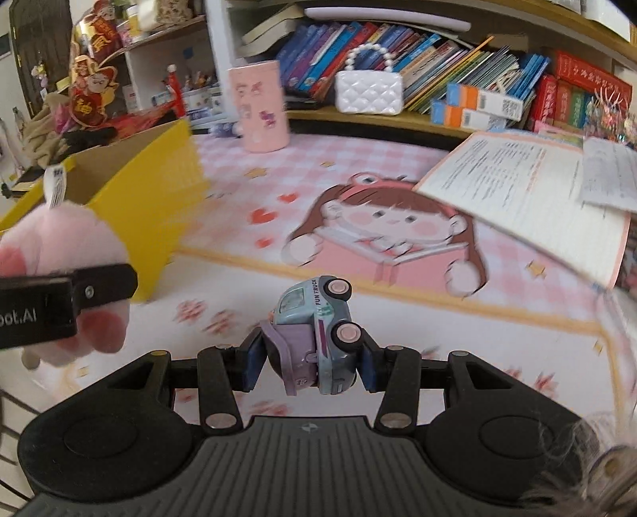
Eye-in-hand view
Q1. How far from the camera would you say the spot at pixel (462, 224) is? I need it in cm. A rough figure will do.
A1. About 30 cm

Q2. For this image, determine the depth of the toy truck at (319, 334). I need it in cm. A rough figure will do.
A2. About 11 cm

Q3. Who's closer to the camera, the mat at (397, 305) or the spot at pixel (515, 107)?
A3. The mat at (397, 305)

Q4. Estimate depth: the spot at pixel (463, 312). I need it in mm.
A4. About 221 mm

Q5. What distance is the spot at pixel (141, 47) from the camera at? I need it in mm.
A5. About 609 mm

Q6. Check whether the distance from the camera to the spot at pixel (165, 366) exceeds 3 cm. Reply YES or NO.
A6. YES

